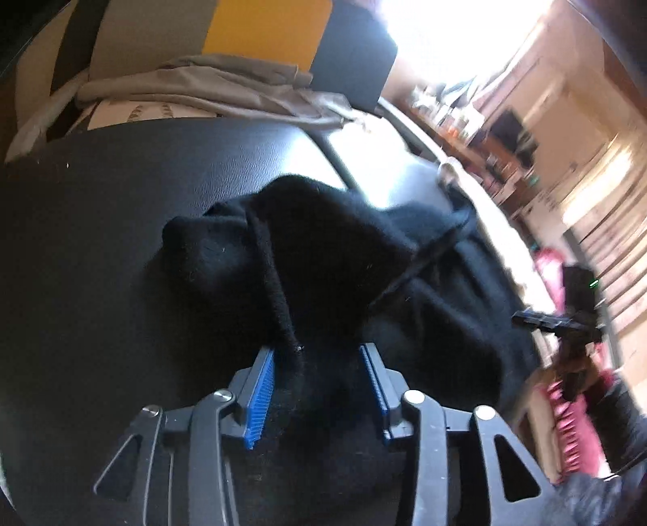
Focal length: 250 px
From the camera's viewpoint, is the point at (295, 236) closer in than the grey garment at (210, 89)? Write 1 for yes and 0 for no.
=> 1
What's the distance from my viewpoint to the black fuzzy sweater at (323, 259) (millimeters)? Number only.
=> 152
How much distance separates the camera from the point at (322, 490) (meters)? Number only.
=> 0.112
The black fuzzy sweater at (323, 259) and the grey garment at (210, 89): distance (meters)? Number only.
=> 0.594
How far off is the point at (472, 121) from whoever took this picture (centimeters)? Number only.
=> 113.4
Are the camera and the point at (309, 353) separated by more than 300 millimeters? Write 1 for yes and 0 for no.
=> 0
